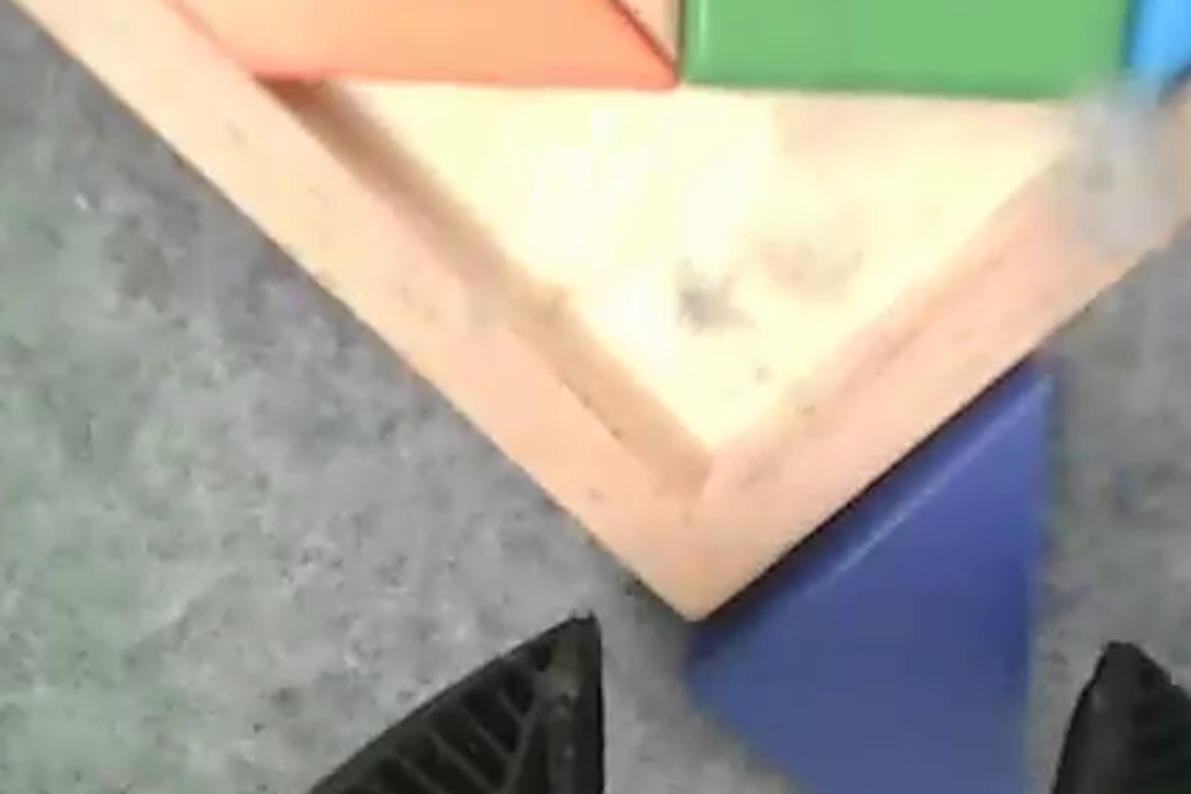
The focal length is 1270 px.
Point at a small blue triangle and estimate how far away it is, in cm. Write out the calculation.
Pixel: (868, 669)
Edge pixels: (705, 622), (1029, 649)
Size in pixels = sqrt((1029 - 705)**2 + (649 - 622)**2) = 325 px
Actual size ~ 3.2 cm
Distance from the camera = focal length * actual size / size in pixels = 1270 * 3.2 / 325 = 12.5 cm
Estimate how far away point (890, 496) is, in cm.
12.4
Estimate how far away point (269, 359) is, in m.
0.124
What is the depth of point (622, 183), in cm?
11.5
